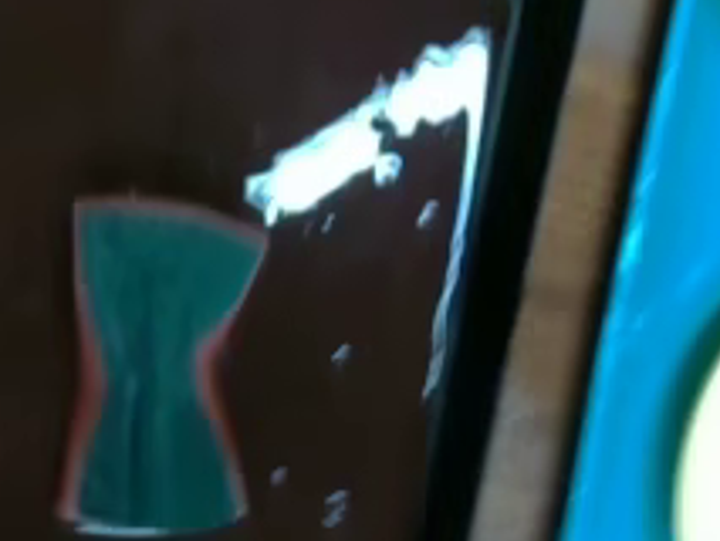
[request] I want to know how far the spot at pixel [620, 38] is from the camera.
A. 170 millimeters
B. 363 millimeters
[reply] B
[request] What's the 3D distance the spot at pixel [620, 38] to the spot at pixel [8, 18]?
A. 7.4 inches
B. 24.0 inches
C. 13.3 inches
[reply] A
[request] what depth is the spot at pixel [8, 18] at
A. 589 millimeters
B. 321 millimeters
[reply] B
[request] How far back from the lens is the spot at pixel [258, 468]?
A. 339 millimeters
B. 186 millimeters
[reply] A
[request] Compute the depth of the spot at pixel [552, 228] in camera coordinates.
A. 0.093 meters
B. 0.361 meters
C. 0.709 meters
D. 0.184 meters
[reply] B
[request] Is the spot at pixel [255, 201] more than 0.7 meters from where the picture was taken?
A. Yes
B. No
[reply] B
